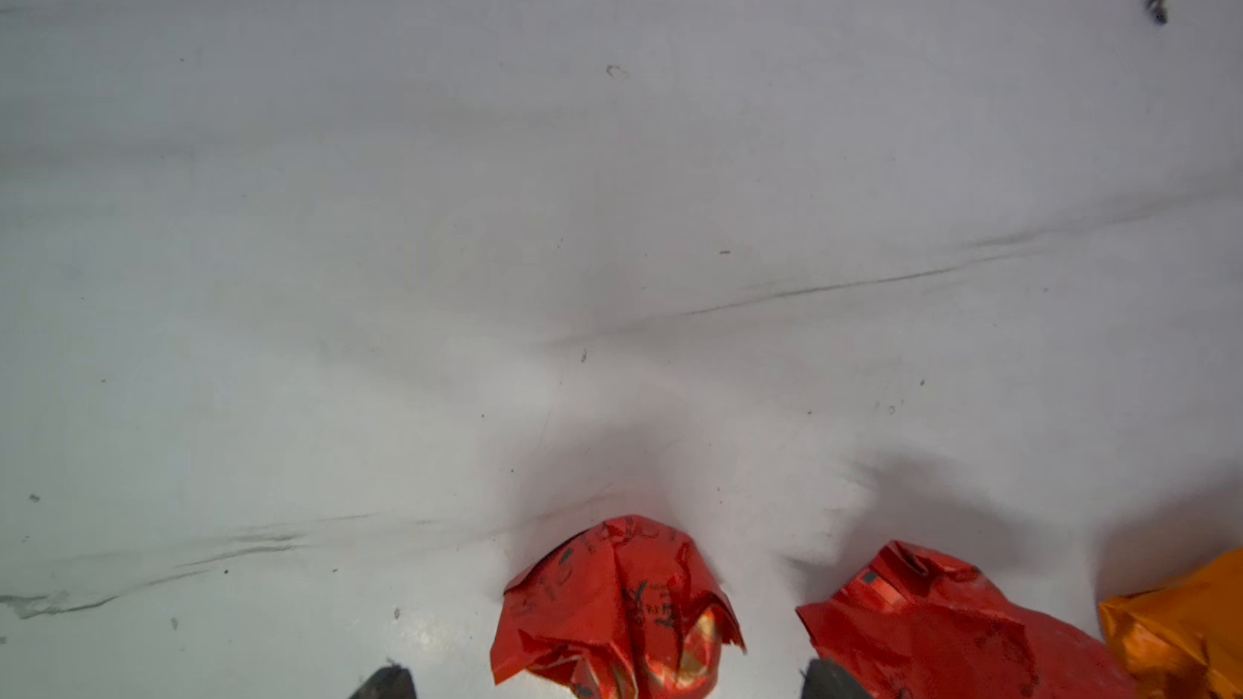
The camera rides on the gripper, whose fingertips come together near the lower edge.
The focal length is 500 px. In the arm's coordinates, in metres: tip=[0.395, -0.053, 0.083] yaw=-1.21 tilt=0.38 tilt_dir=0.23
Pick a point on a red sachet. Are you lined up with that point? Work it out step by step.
Red sachet: at (617, 617)
Spot straight below the gripper: (575, 596)
Gap right in the picture ≈ 0.010 m
Gap up in the picture ≈ -0.003 m
Picture right, in the arm's axes = (cos(yaw), sin(yaw)) = (cos(-1.21), sin(-1.21)) = (0.353, -0.936)
Picture up, in the arm's axes = (-sin(yaw), cos(yaw)) = (0.936, 0.353)
Move = gap right × picture right + gap up × picture up = 0.010 × (0.353, -0.936) + (-0.003) × (0.936, 0.353) = (0.001, -0.010) m
Goal = tip + move = (0.395, -0.053) + (0.001, -0.010) = (0.396, -0.063) m
Distance to move = √(0.001² + (-0.010)²) = 0.010 m
Lined up (within 0.02 m)? 0.010 < 0.02, so yes
